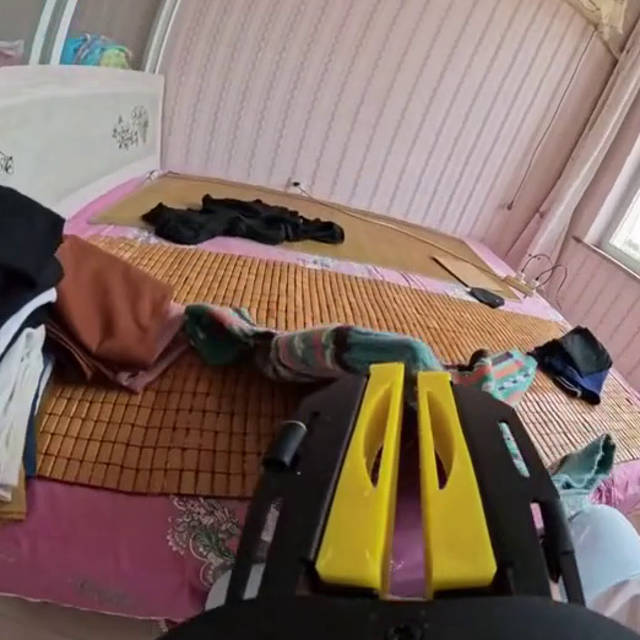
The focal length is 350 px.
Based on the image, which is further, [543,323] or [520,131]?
[520,131]

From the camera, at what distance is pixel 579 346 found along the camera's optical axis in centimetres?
120.6

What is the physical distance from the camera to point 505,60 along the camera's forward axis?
1959 mm

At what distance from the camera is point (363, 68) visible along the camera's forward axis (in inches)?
80.34

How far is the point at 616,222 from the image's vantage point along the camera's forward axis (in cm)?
212.4

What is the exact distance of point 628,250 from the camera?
2.051 meters

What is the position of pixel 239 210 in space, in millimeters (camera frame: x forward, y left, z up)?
(1614, 392, 512)

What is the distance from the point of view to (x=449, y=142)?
2350mm

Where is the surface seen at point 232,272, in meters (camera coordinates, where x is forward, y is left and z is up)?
(1.247, 0.317, 0.169)

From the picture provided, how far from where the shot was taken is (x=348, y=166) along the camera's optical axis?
2432 millimetres

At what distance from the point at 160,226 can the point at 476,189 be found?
2.346 m

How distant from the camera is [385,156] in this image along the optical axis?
240.7 centimetres

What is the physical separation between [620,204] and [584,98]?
1002 mm

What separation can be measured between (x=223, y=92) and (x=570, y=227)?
9.510ft

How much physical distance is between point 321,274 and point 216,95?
66.06 inches

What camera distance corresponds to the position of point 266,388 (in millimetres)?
775

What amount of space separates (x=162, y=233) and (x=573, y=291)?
286.3cm

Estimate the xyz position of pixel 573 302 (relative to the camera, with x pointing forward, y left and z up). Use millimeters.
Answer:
(2307, -2037, 201)

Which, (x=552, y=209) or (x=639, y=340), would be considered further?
(x=552, y=209)

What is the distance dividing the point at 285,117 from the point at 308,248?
1.232 metres
